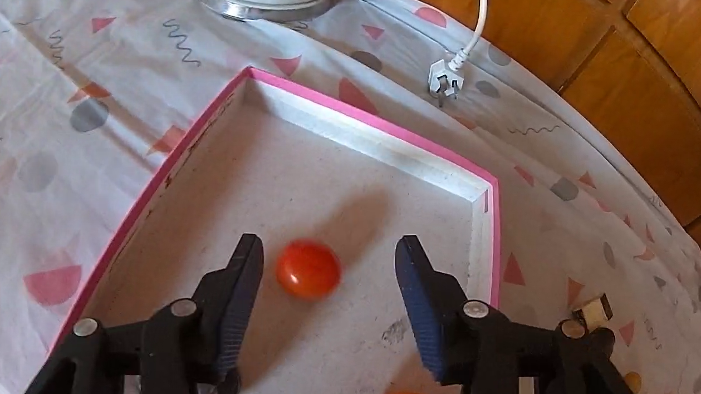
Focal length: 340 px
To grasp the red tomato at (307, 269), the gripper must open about 31 mm.
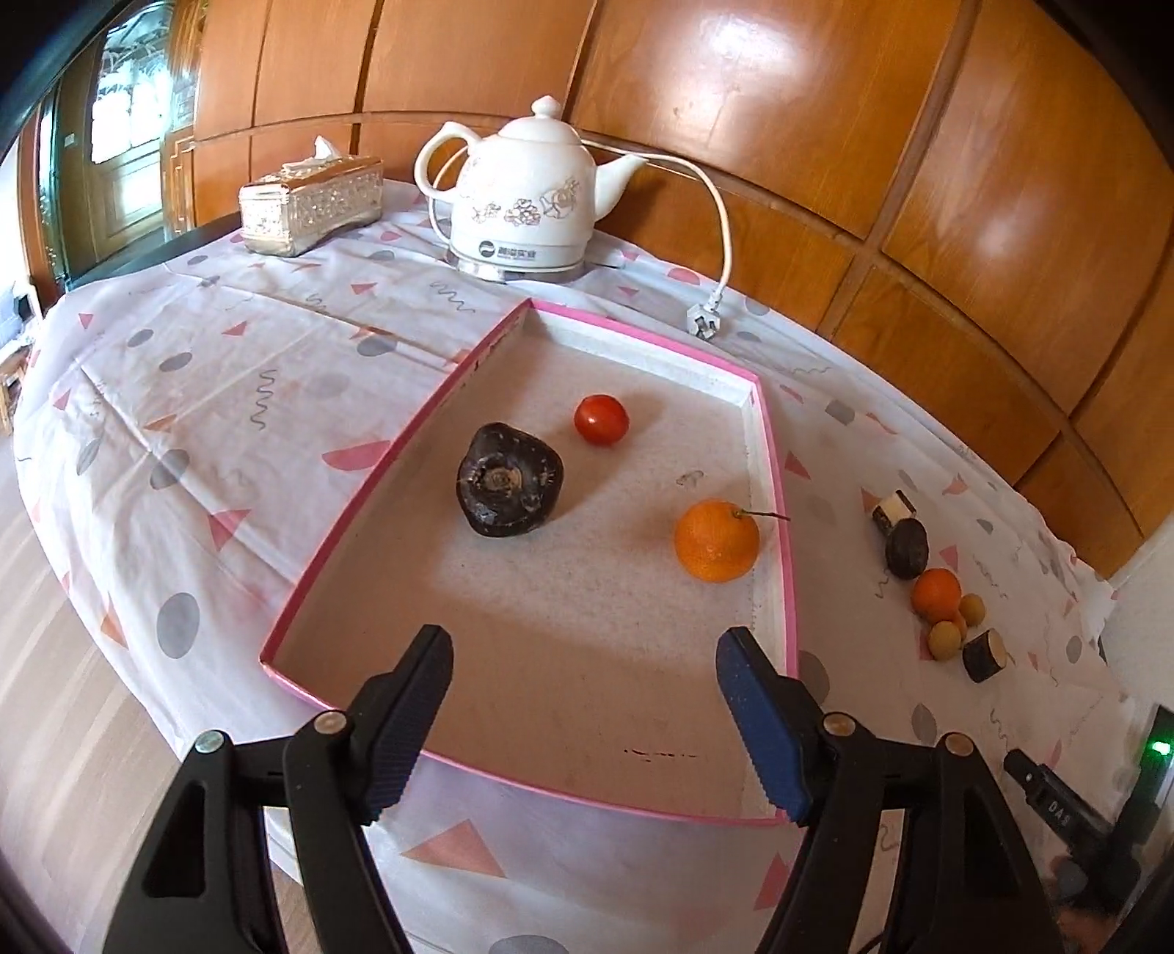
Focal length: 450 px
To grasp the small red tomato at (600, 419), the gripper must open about 31 mm.
